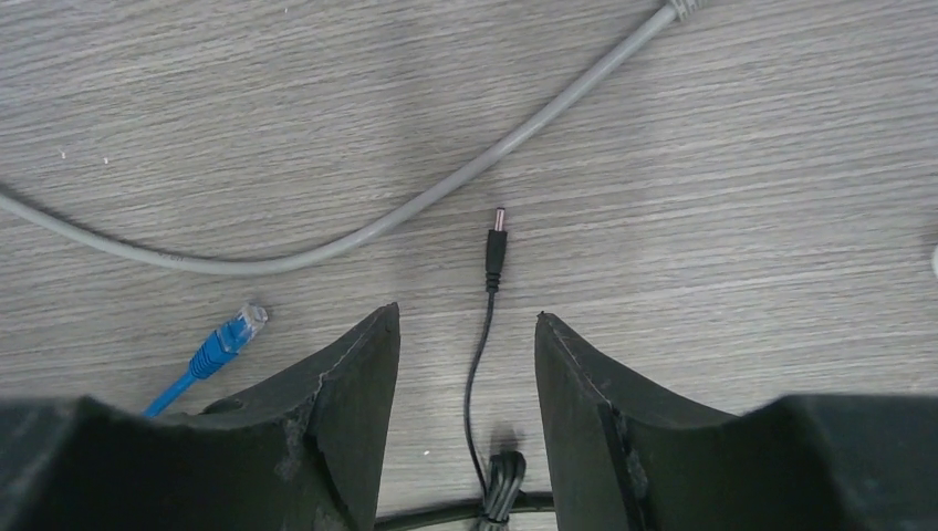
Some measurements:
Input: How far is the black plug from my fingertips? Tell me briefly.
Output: 59 millimetres in a straight line.
